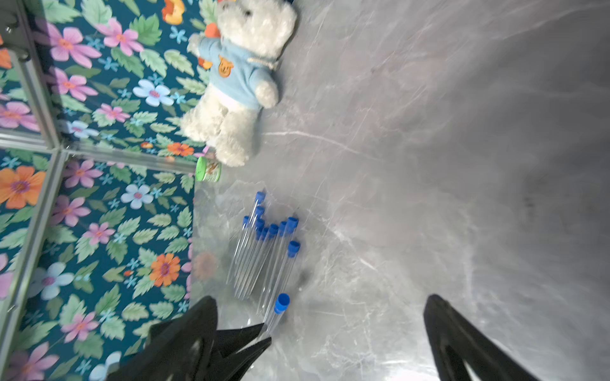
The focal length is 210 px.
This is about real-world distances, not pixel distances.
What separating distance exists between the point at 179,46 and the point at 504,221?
62.8 centimetres

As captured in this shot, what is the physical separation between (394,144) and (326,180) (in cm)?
9.7

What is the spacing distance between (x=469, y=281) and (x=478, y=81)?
13.9 cm

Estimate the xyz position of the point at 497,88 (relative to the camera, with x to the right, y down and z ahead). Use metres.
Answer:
(0.131, -0.065, 0.153)

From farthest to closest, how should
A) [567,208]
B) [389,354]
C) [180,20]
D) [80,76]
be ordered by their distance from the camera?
[80,76]
[180,20]
[389,354]
[567,208]

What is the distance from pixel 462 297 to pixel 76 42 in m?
0.75

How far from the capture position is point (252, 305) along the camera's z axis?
39.0 cm

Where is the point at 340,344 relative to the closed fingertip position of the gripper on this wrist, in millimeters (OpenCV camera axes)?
(27, 109, 135)

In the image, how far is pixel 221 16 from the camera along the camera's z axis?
347 millimetres

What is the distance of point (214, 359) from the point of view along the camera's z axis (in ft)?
0.78

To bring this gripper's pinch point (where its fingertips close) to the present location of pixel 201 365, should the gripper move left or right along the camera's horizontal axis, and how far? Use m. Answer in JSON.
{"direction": "left", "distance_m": 0.046}

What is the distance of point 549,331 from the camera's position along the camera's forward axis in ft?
0.40

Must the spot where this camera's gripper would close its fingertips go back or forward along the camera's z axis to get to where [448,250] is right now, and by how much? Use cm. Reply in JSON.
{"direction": "forward", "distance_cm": 6.8}

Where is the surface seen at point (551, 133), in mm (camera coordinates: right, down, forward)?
(143, -29, 129)

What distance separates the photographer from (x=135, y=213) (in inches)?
30.08

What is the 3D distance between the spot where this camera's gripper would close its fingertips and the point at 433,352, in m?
0.05

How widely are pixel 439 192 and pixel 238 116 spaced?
376 mm

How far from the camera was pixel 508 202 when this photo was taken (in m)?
0.14

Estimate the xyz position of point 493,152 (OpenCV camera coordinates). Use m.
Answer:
(0.125, -0.021, 0.150)

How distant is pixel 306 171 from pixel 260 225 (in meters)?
0.14

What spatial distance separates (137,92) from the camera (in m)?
0.56

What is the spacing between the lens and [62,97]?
54.4 centimetres

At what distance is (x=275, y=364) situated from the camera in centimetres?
31.5

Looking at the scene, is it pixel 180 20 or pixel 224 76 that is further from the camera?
pixel 180 20

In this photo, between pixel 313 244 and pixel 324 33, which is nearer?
pixel 313 244

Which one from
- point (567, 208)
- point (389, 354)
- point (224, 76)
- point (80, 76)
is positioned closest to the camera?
point (567, 208)

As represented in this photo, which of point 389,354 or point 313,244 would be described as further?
point 313,244
